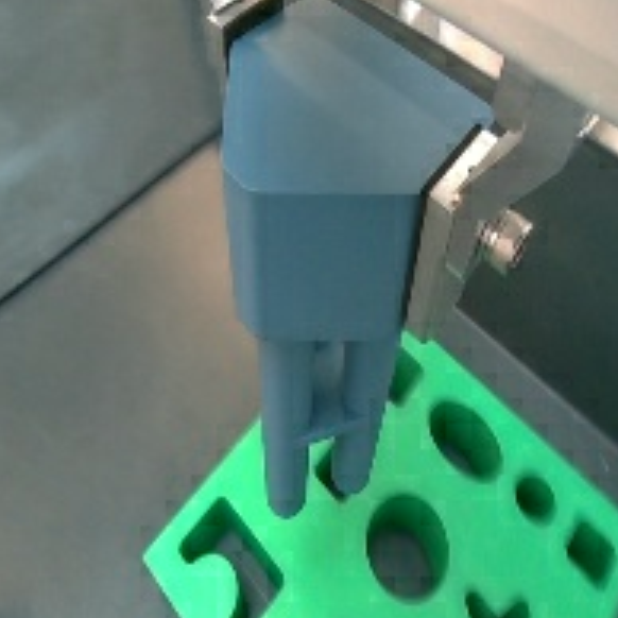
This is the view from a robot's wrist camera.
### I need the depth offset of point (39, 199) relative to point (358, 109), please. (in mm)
364mm.

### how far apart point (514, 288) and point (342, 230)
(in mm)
348mm.

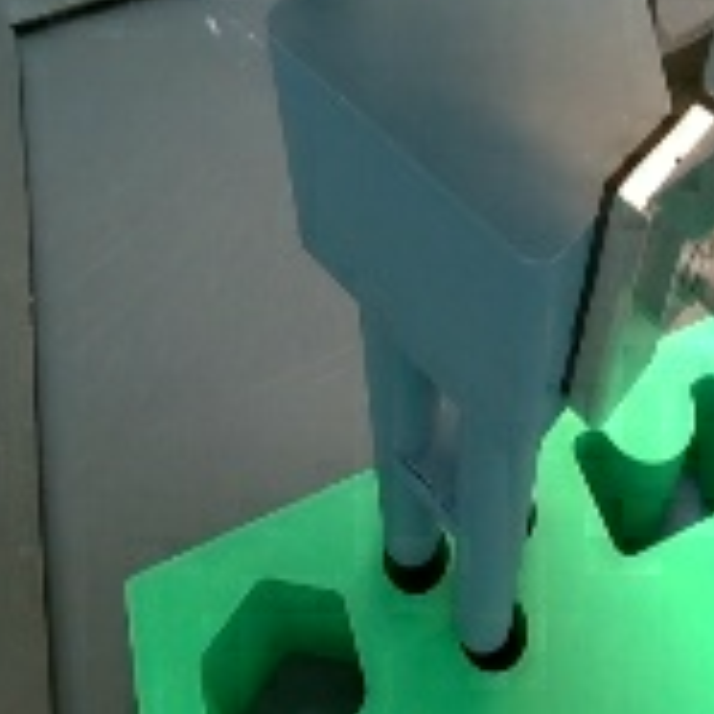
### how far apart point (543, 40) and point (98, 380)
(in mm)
282mm.

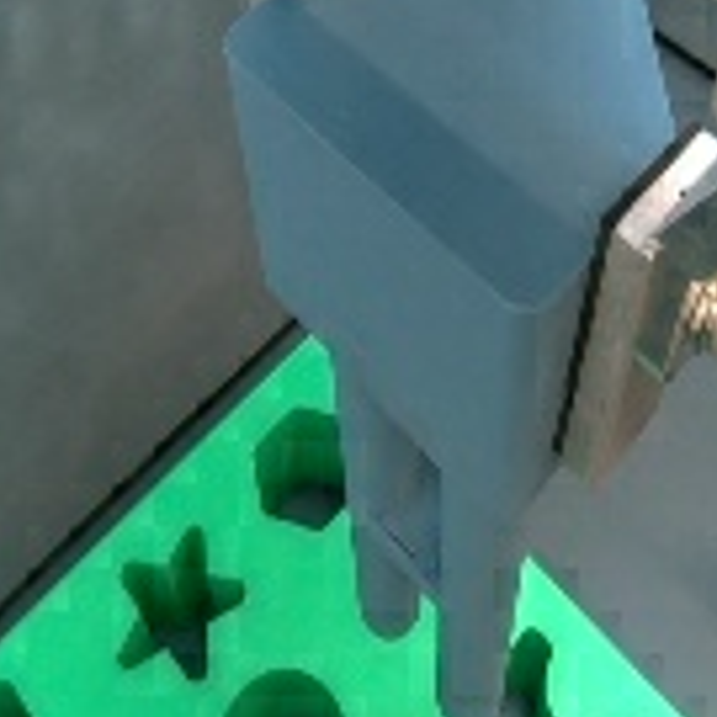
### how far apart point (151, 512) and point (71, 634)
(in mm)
53mm.

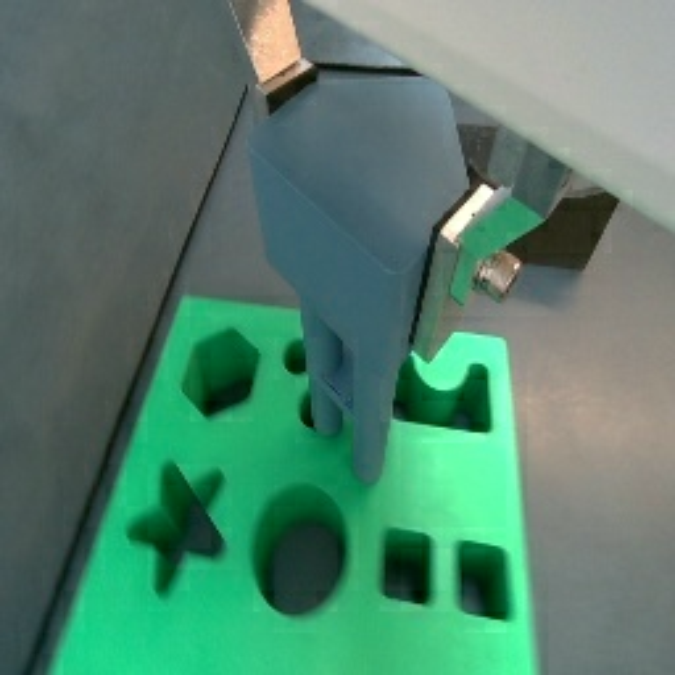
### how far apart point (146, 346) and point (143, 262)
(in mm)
55mm.

